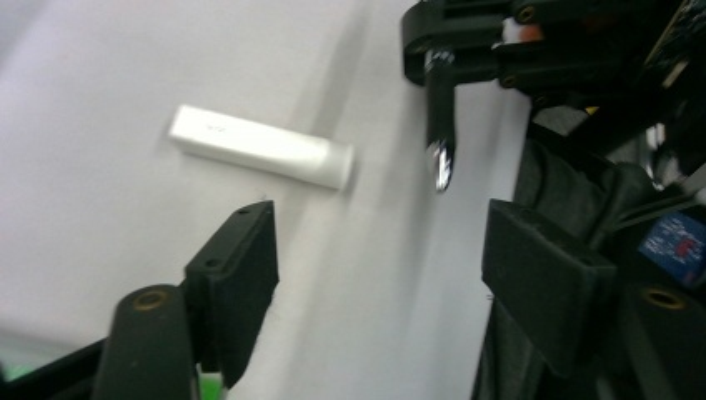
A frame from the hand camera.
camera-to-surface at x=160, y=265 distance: 17 centimeters
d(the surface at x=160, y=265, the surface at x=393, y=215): 12 centimeters
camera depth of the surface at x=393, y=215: 20 centimeters
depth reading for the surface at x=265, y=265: 9 centimeters
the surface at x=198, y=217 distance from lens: 18 centimeters
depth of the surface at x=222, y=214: 19 centimeters
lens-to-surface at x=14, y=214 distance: 17 centimeters
